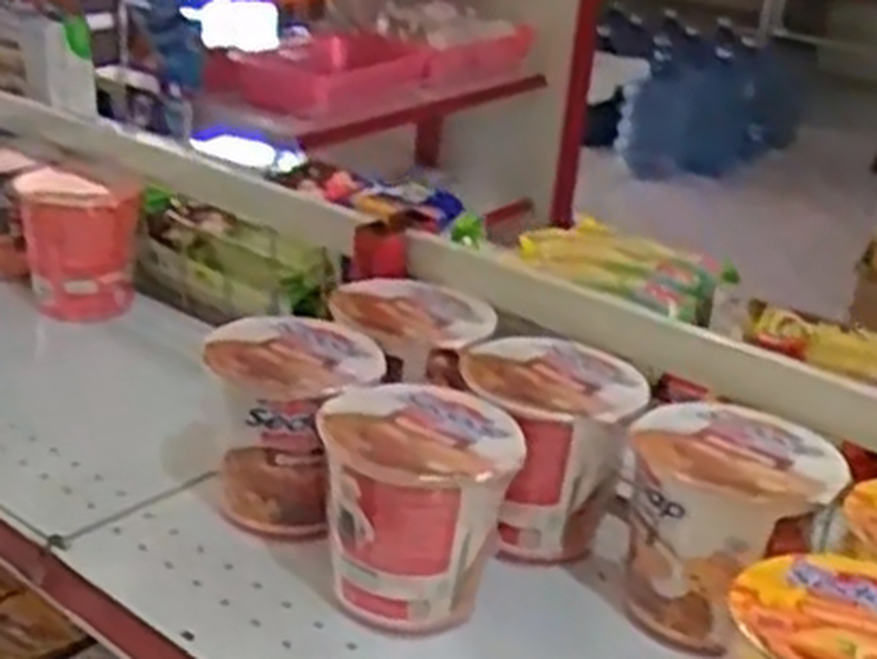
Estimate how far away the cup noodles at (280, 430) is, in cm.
77.7
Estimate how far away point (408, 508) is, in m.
0.652
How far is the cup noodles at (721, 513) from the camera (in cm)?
70.8
